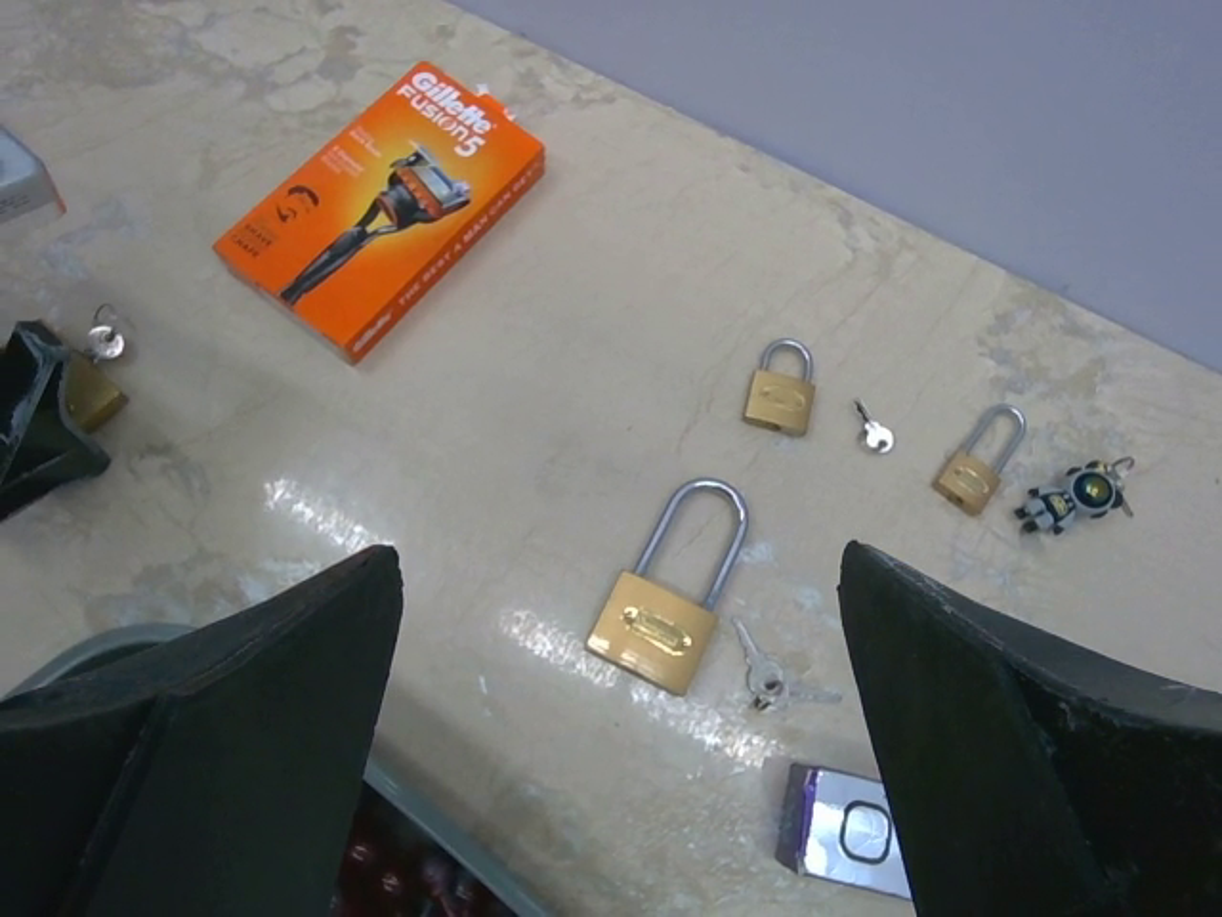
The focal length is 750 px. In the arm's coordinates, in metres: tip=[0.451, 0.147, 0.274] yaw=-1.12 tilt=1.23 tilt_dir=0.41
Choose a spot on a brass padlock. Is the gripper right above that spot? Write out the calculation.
Brass padlock: at (652, 631)
Where the gripper would land: (578, 674)
Gap right in the image ≈ 0.037 m
Gap up in the image ≈ 0.021 m
Image right, in the arm's axes = (cos(yaw), sin(yaw)) = (cos(-1.12), sin(-1.12)) = (0.436, -0.900)
Image up, in the arm's axes = (-sin(yaw), cos(yaw)) = (0.900, 0.436)
Move = gap right * image right + gap up * image up = 0.037 * (0.436, -0.900) + 0.021 * (0.900, 0.436) = (0.035, -0.024) m
Target = tip + move = (0.451, 0.147) + (0.035, -0.024) = (0.486, 0.123) m
Distance to move = sqrt(0.035^2 + (-0.024)^2) = 0.042 m
Lined up (within 0.02 m)? 0.042 >= 0.02, so no
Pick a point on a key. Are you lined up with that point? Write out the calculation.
Key: at (875, 438)
Where the gripper would land: (578, 674)
Gap right in the image ≈ 0.170 m
Gap up in the image ≈ 0.133 m
Image right, in the arm's axes = (cos(yaw), sin(yaw)) = (cos(-1.12), sin(-1.12)) = (0.436, -0.900)
Image up, in the arm's axes = (-sin(yaw), cos(yaw)) = (0.900, 0.436)
Move = gap right * image right + gap up * image up = 0.170 * (0.436, -0.900) + 0.133 * (0.900, 0.436) = (0.194, -0.095) m
Target = tip + move = (0.451, 0.147) + (0.194, -0.095) = (0.645, 0.052) m
Distance to move = sqrt(0.194^2 + (-0.095)^2) = 0.216 m
Lined up (within 0.02 m)? 0.216 >= 0.02, so no
